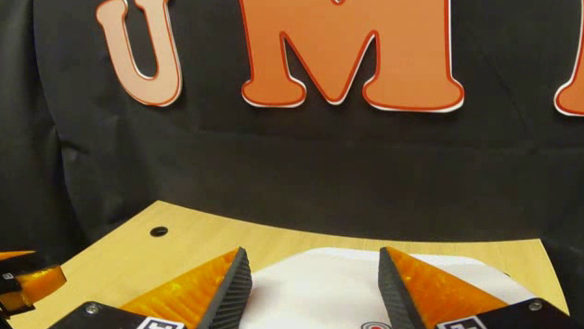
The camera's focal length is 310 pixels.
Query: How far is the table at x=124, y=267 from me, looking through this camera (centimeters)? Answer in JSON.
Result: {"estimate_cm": 65.0}
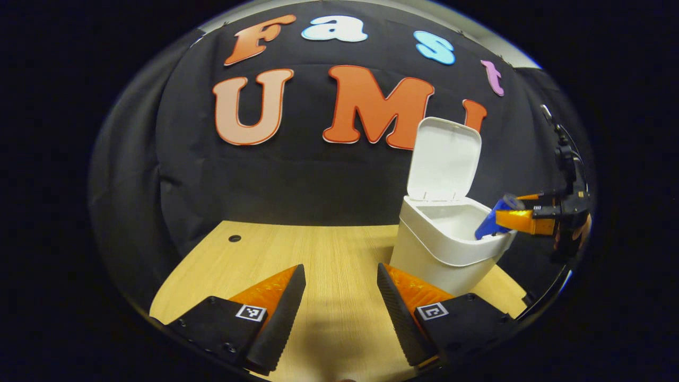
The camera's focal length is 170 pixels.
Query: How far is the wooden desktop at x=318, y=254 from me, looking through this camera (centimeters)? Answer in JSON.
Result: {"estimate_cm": 50.9}
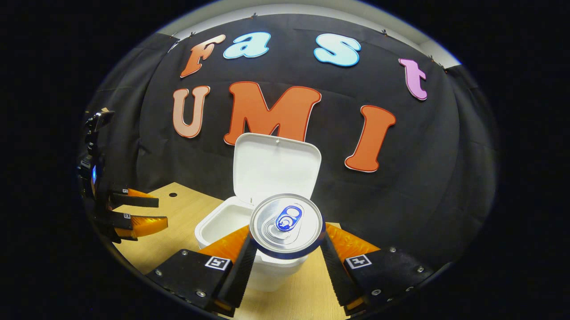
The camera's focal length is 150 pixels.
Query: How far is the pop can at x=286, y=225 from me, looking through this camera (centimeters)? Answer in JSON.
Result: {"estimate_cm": 11.4}
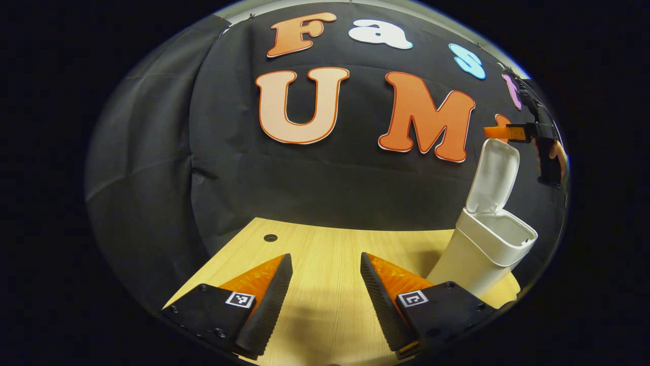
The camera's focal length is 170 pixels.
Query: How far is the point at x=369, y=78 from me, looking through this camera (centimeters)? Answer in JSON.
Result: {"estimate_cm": 36.9}
